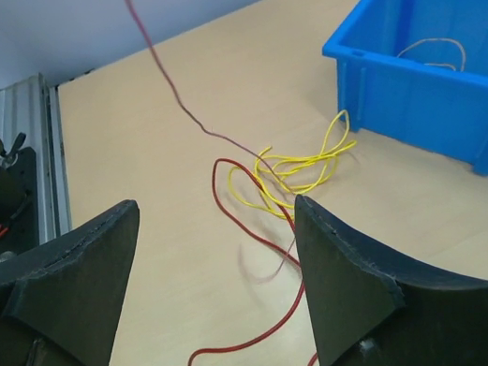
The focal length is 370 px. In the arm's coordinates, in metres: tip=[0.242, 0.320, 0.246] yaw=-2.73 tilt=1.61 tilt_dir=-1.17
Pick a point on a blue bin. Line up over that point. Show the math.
Blue bin: pixel (465, 115)
Where the gripper would land: (273, 353)
Gap right in the image ≈ 0.196 m
Gap up in the image ≈ 0.163 m
Image right, in the arm's axes = (cos(yaw), sin(yaw)) = (cos(-2.73), sin(-2.73)) = (-0.916, -0.400)
Image up, in the arm's axes = (-sin(yaw), cos(yaw)) = (0.400, -0.916)
Move = gap right × image right + gap up × image up = 0.196 × (-0.916, -0.400) + 0.163 × (0.400, -0.916) = (-0.114, -0.228) m
Target = tip + move = (0.242, 0.320) + (-0.114, -0.228) = (0.128, 0.092) m
Length of the move = √((-0.114)² + (-0.228)²) = 0.255 m
Already lined up (within 0.02 m)? 0.255 ≥ 0.02, so no
